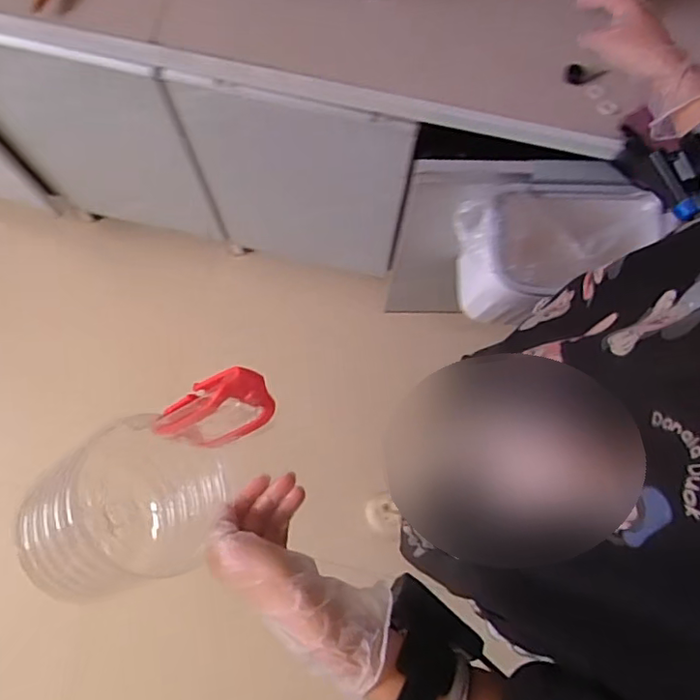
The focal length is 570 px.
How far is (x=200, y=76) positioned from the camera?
2.663 feet

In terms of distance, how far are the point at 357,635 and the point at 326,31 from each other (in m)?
0.74

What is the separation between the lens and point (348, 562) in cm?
132.4

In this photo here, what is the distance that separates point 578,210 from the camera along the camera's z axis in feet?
2.68

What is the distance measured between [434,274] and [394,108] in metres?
0.42

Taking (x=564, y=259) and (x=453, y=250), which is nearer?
(x=564, y=259)

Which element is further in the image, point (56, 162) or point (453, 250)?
point (56, 162)

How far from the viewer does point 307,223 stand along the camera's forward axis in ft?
3.80

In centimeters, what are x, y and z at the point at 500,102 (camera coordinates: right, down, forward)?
(20.2, -33.2, 77.1)

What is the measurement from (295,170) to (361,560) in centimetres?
87.5

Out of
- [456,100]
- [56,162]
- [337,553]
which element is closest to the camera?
[456,100]

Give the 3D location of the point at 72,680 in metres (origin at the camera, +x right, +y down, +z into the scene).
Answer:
(-0.753, 0.894, 1.552)

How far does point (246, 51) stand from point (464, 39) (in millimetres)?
301

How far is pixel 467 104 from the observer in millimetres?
774

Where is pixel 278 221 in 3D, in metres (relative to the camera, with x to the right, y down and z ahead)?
(-0.146, -0.263, 1.177)

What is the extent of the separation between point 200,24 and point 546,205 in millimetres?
533

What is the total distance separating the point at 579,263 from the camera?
807mm

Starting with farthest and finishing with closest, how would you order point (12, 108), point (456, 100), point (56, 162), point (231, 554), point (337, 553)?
point (337, 553) > point (56, 162) > point (12, 108) > point (456, 100) > point (231, 554)

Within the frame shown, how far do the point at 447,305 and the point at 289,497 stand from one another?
0.94 m

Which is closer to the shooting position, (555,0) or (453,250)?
(555,0)

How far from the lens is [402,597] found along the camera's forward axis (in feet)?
1.35

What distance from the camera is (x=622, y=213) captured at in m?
0.82

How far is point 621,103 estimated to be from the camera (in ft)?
2.52
